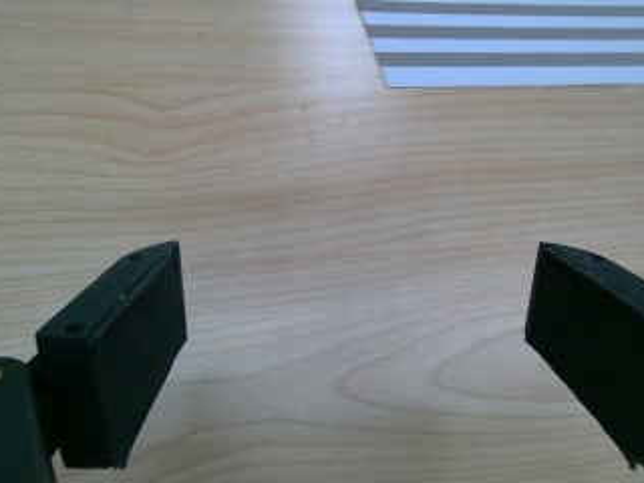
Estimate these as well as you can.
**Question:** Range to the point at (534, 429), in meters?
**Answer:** 0.125

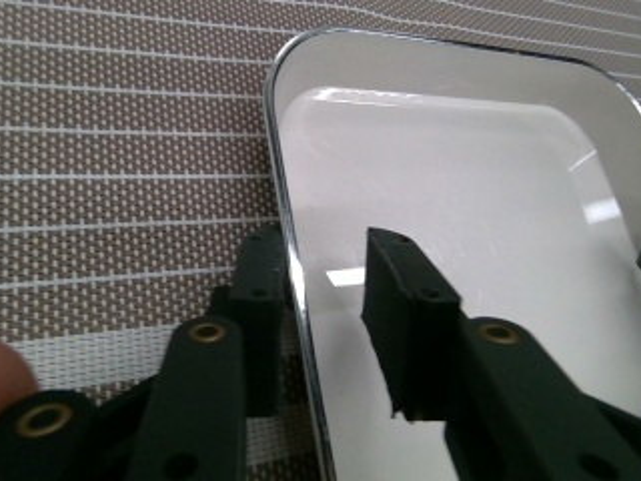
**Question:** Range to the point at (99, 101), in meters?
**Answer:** 0.110

